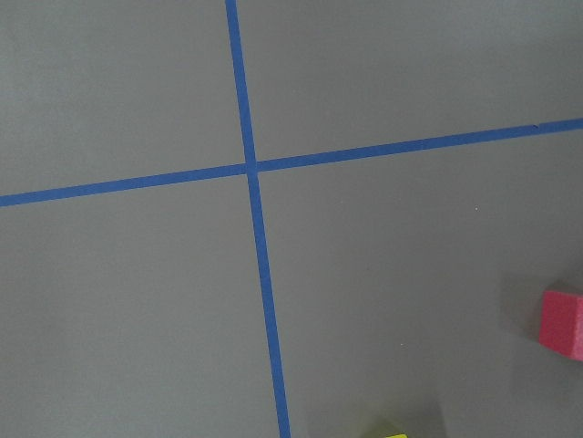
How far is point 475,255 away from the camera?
0.39 m

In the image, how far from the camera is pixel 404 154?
393mm

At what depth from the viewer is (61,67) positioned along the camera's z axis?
1.323 ft

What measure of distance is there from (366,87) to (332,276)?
0.586 feet

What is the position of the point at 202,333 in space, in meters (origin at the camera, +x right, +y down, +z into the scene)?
(-0.083, 0.105, 0.396)

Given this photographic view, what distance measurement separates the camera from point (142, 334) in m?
0.40

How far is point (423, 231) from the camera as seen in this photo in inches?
15.39

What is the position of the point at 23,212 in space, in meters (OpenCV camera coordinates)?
(-0.256, -0.008, 0.402)

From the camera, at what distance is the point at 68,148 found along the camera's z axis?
0.40m

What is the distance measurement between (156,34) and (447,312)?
377 mm

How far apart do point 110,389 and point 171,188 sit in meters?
0.20

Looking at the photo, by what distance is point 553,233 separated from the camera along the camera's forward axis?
38.7cm

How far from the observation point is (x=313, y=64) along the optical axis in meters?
0.40

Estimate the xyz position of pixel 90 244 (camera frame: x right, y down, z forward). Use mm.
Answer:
(-190, 22, 400)

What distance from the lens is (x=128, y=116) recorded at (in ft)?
1.31

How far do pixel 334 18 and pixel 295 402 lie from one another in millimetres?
360

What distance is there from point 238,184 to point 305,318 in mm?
140

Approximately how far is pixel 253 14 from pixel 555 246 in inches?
13.91
